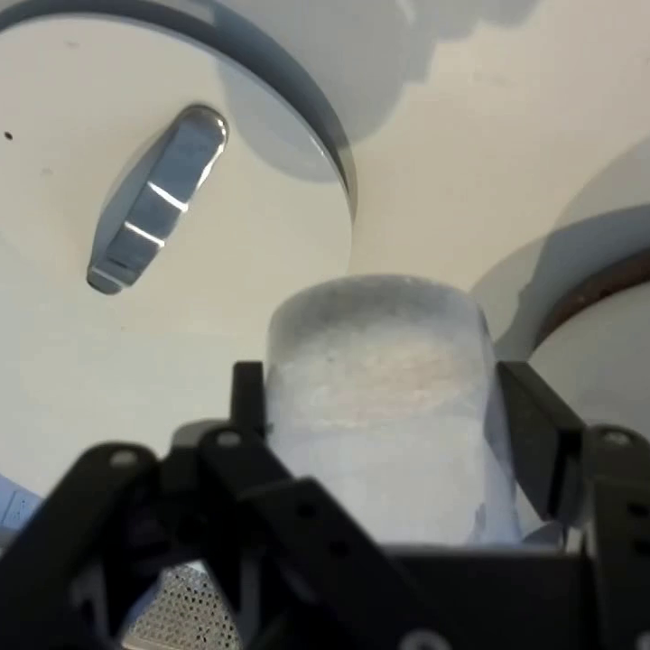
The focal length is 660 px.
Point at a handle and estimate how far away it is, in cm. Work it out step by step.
Location: (197, 134)
Opposite edges: (140, 191), (180, 215)
Apparent size = sqrt((180 - 140)^2 + (215 - 191)^2) = 47 px
Actual size ≈ 2.0 cm
Depth = focal length * actual size / apparent size = 660 * 2.0 / 47 = 28.1 cm
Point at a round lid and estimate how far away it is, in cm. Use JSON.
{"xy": [128, 188], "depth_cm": 30.9}
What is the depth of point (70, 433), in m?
0.641
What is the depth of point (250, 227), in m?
0.316
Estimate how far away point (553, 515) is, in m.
0.136
